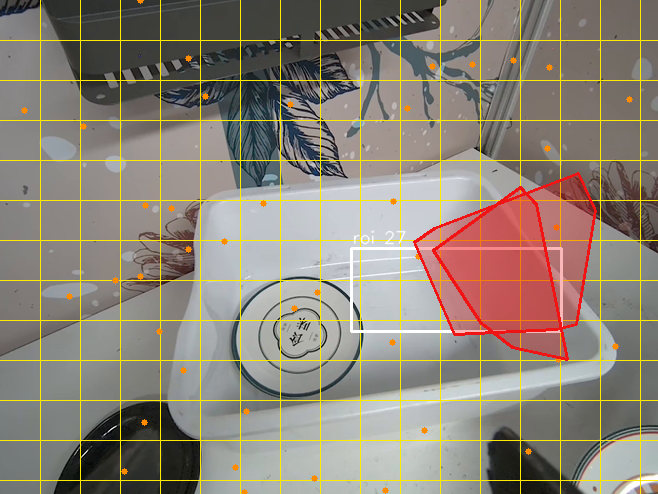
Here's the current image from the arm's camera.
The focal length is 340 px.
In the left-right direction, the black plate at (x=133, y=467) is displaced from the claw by 1.8 inches to the left.
